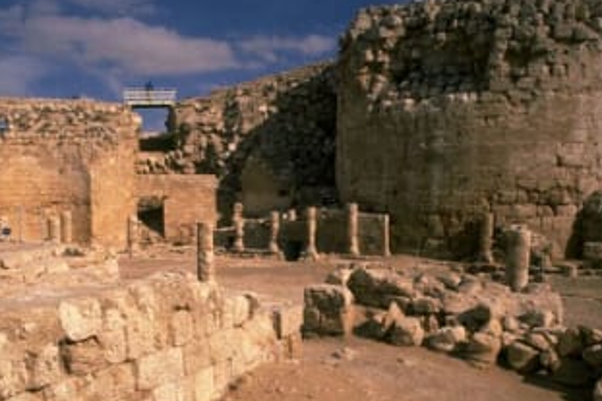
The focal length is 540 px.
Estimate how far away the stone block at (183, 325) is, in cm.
497.7
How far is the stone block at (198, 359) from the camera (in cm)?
523.2
